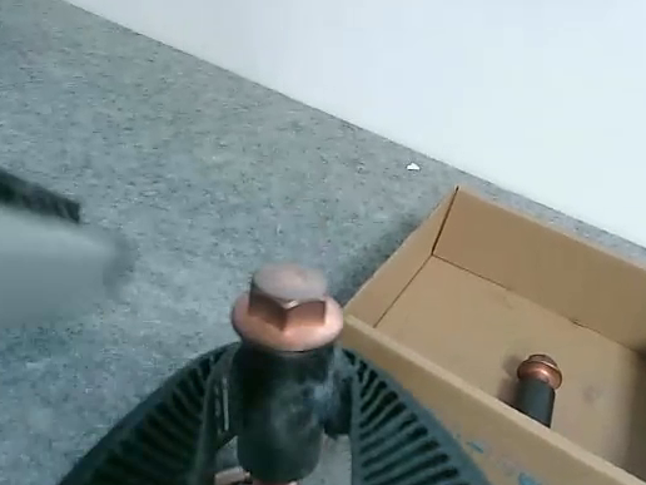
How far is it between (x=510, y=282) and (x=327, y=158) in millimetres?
176

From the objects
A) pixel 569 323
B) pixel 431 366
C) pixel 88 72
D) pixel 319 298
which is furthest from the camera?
pixel 88 72

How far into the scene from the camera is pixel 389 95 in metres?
0.48

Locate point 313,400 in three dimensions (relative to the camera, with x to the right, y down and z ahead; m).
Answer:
(-0.002, 0.031, 0.110)

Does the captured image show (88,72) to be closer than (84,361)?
No

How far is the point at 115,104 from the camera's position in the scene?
0.45 metres

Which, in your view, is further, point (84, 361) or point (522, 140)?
point (522, 140)

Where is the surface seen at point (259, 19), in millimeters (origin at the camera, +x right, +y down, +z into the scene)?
(-57, -202, 514)

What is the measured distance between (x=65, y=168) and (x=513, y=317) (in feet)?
0.96

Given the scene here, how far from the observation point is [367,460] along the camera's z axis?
0.09m

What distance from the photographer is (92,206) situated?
13.38 inches

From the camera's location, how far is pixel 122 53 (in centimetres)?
53.7

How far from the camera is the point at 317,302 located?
102 mm

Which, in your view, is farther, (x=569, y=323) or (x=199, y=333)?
(x=569, y=323)

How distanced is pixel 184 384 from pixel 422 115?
40.8 cm

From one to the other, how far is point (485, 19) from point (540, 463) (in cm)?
32.8

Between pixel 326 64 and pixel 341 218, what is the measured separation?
0.18 meters

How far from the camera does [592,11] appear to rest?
384 mm

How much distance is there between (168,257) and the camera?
31.5 centimetres

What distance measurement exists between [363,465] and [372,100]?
1.429 ft

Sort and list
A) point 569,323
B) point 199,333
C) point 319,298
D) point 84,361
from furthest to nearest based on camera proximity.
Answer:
1. point 569,323
2. point 199,333
3. point 84,361
4. point 319,298

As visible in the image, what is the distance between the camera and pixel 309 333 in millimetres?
103

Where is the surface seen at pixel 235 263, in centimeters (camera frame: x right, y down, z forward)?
(-5.0, 1.2, 32.3)
